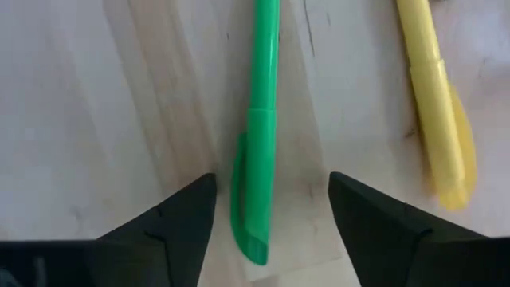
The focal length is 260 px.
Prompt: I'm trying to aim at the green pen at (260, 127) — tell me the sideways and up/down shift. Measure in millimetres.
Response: To face the green pen at (260, 127) head-on, the hand should translate 8 mm left and 28 mm up.

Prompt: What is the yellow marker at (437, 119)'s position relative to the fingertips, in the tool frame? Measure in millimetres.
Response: My fingers reach the yellow marker at (437, 119) once I move 62 mm right, 29 mm up and 4 mm forward.

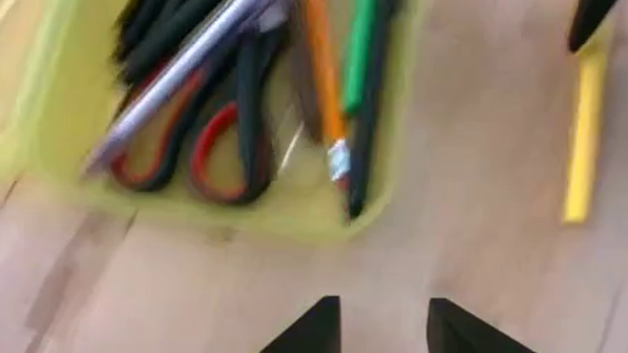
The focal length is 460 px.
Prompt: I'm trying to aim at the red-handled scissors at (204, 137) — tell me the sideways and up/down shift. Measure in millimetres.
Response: To face the red-handled scissors at (204, 137) head-on, the hand should translate 70 mm left and 28 mm up.

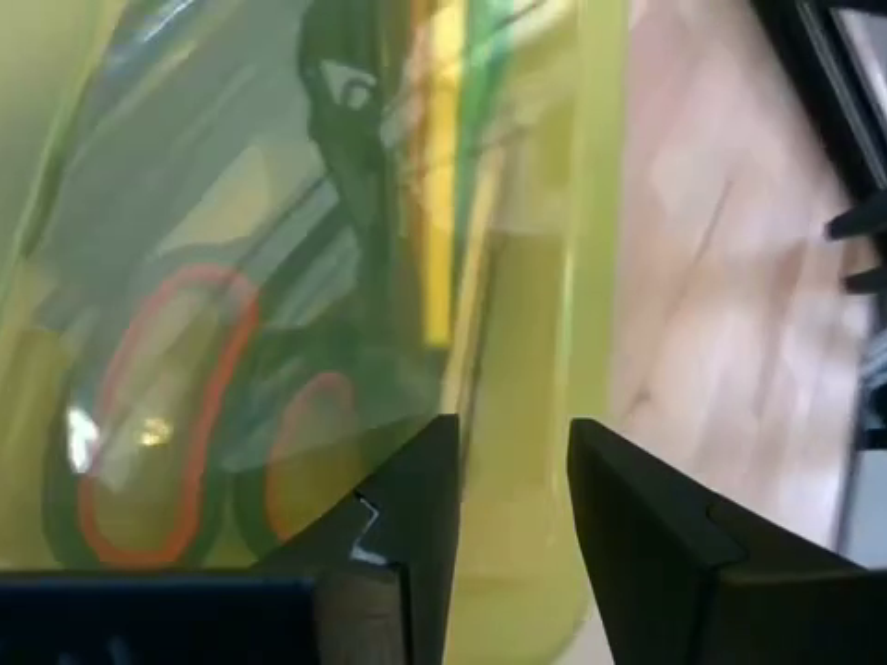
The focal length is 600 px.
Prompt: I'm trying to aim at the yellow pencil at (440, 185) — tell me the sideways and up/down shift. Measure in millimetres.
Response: To face the yellow pencil at (440, 185) head-on, the hand should translate 16 mm left and 37 mm up.

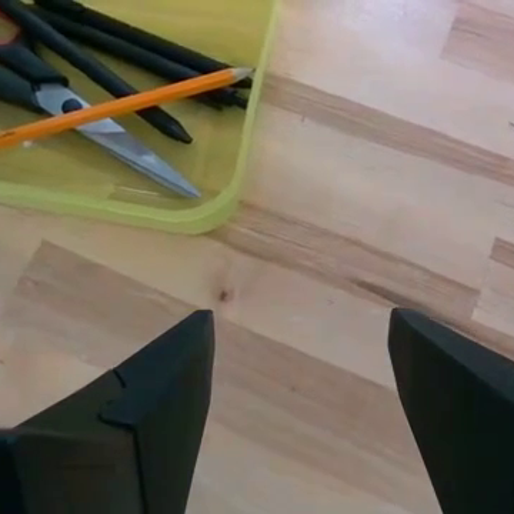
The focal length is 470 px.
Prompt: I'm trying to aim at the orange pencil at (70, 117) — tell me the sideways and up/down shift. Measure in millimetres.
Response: To face the orange pencil at (70, 117) head-on, the hand should translate 108 mm left and 40 mm up.

